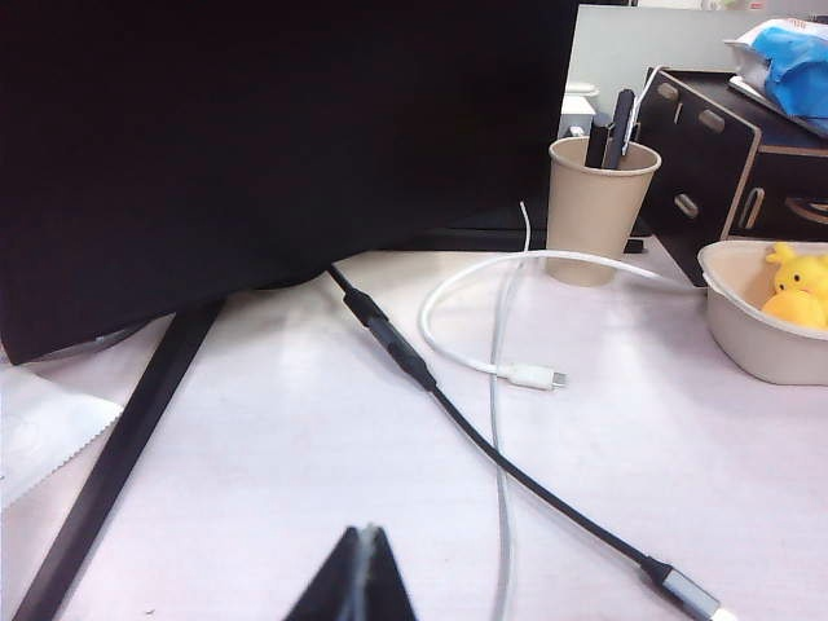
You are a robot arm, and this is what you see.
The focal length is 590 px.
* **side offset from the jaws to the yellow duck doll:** right 0.247 m
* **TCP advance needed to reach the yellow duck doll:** 0.278 m
